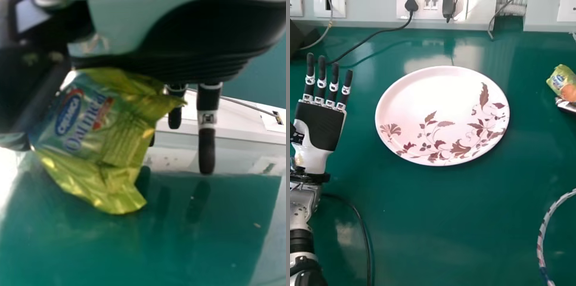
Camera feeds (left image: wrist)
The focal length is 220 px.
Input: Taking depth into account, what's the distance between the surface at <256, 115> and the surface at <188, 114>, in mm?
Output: 182 millimetres
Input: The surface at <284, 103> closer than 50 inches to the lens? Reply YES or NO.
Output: YES
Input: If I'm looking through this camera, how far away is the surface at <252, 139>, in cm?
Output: 45.1 centimetres
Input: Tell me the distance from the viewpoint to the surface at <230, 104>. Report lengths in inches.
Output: 19.2 inches
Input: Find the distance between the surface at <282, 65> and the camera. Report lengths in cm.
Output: 54.0 centimetres
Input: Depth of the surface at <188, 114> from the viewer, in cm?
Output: 44.0 centimetres
